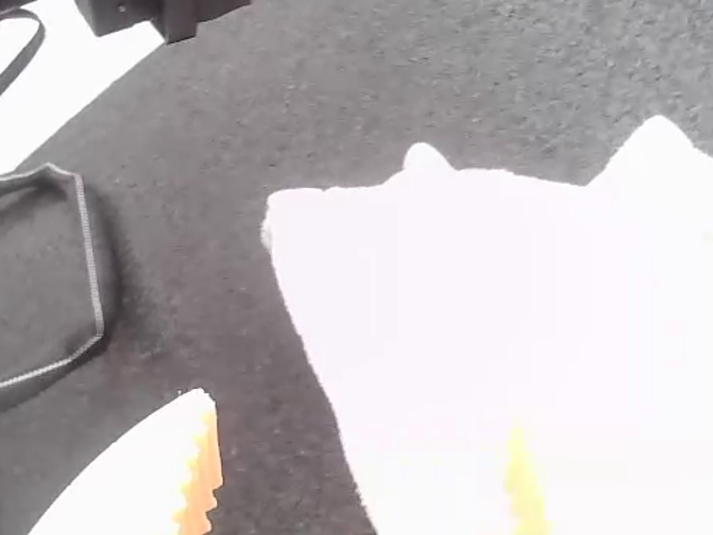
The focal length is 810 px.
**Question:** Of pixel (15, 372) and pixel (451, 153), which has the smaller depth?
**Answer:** Pixel (451, 153)

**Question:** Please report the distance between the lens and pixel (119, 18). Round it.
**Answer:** 0.22 m

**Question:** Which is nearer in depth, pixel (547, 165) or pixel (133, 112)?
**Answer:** Pixel (547, 165)

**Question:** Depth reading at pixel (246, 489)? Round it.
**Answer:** 0.27 m

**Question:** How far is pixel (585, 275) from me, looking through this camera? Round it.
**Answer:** 0.21 m

